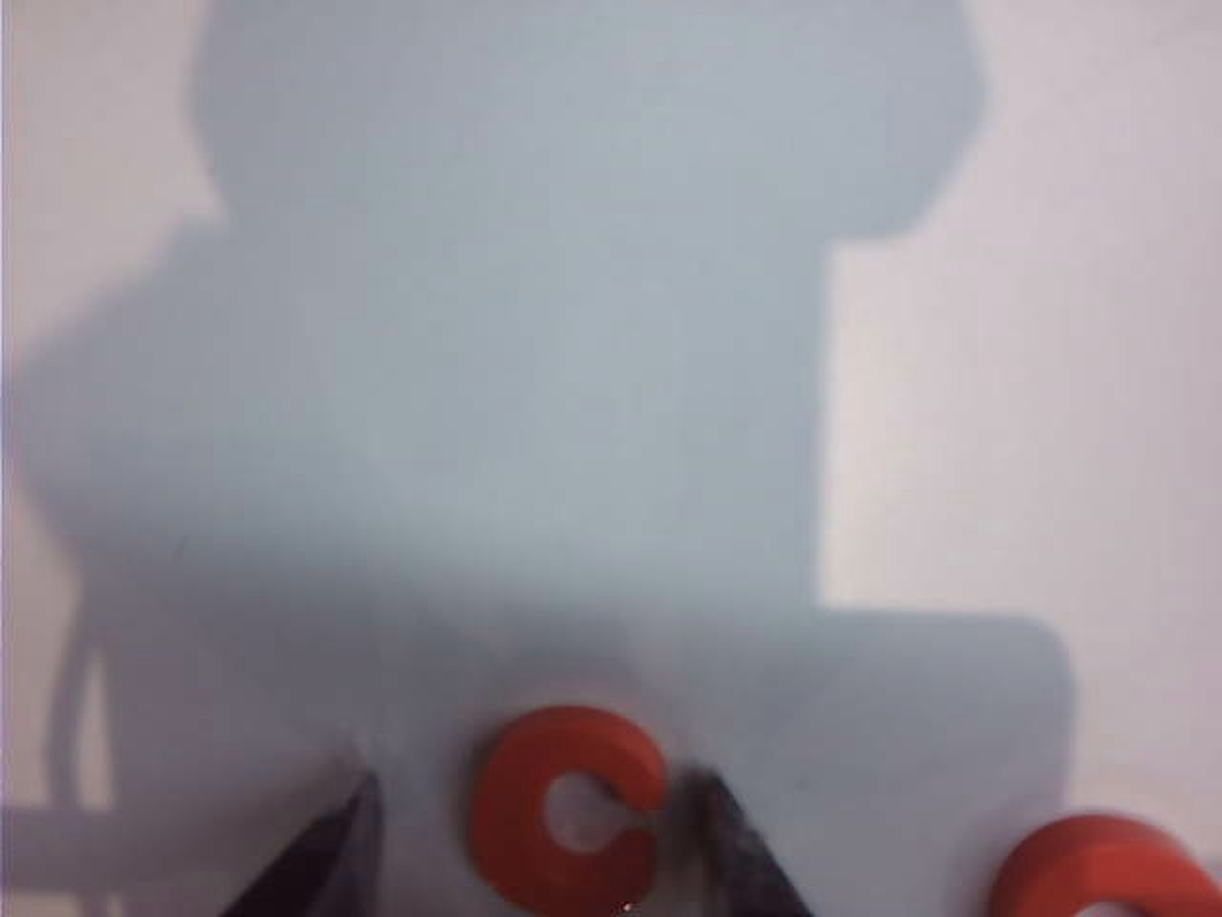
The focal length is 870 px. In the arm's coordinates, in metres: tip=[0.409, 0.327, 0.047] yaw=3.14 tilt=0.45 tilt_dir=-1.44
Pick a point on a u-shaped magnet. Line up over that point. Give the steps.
U-shaped magnet: pixel (548, 879)
Spot straight below the gripper: (544, 784)
Gap right in the image ~ 0.001 m
Gap up in the image ~ -0.011 m
Image right, in the arm's axes = (cos(yaw), sin(yaw)) = (cos(3.14), sin(3.14)) = (-1.000, 0.002)
Image up, in the arm's axes = (-sin(yaw), cos(yaw)) = (-0.002, -1.000)
Move = gap right * image right + gap up * image up = 0.001 * (-1.000, 0.002) + (-0.011) * (-0.002, -1.000) = (-0.001, 0.011) m
Goal = tip + move = (0.409, 0.327) + (-0.001, 0.011) = (0.408, 0.338) m
Length of the move = sqrt((-0.001)**2 + 0.011**2) = 0.011 m
Already lined up (within 0.02 m)? 0.011 < 0.02, so yes
